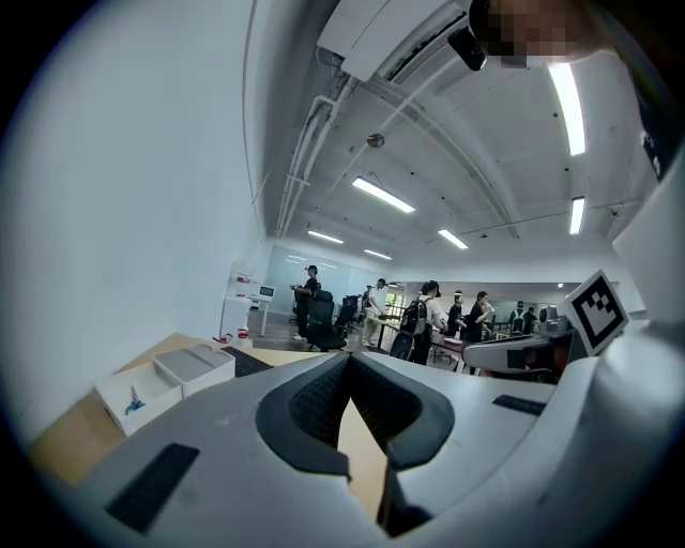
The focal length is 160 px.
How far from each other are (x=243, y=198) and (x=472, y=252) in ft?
18.722

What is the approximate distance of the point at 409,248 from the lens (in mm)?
5625

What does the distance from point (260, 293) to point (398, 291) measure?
416.2cm

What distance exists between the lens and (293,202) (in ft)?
9.558

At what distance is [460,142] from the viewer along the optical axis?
1.561 meters

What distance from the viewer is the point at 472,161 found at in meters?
1.729

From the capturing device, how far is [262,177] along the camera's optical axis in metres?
1.954

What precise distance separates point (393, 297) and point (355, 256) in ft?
6.242

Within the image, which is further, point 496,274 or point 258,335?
point 496,274

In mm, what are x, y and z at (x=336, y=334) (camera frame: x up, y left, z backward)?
(-993, 145, -2602)

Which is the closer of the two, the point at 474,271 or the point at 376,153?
the point at 376,153

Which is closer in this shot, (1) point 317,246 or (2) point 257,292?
(2) point 257,292

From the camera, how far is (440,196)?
119.46 inches

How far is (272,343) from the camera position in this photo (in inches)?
102.81

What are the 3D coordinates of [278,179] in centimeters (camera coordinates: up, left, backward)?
(205.8, 142.6, -304.0)

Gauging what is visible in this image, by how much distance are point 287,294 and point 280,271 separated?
2.585ft

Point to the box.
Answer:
(137, 392)

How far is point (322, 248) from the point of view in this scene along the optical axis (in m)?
5.413
